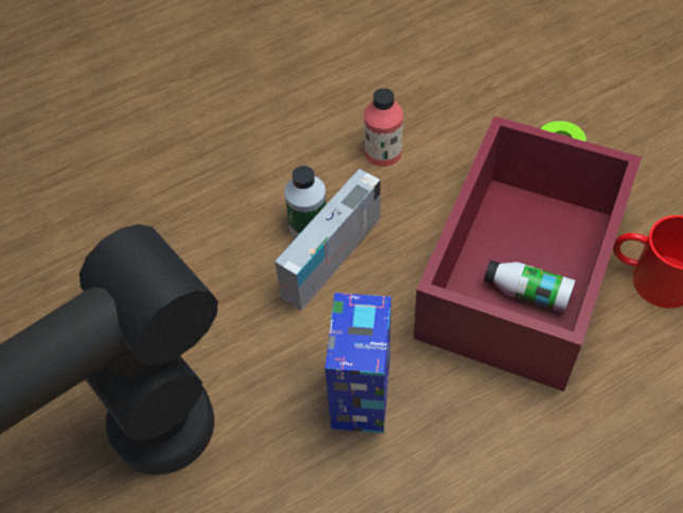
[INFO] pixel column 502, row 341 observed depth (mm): 1104
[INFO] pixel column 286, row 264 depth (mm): 1154
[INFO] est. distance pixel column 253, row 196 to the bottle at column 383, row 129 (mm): 213
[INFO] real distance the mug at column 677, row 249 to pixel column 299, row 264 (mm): 506
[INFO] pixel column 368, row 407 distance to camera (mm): 1059
